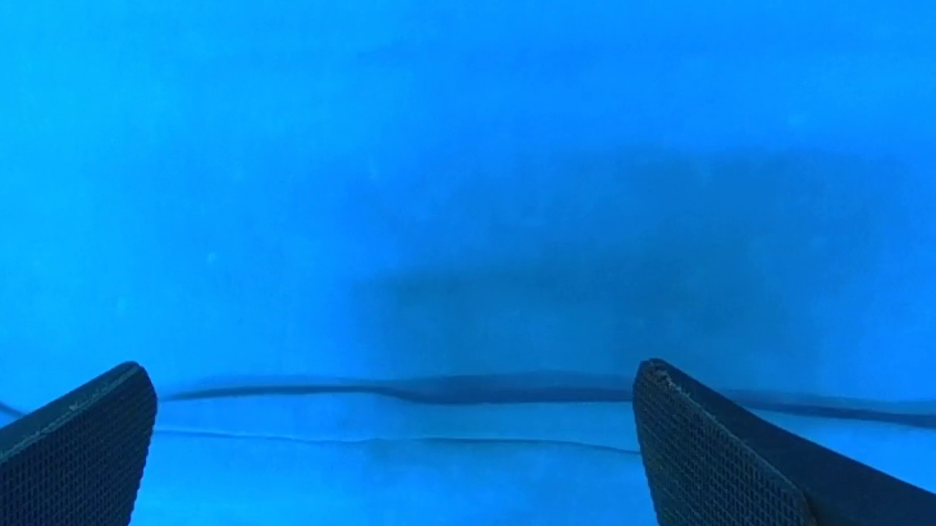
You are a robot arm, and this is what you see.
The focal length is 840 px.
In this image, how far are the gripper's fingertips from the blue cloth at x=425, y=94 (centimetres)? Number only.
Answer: 6
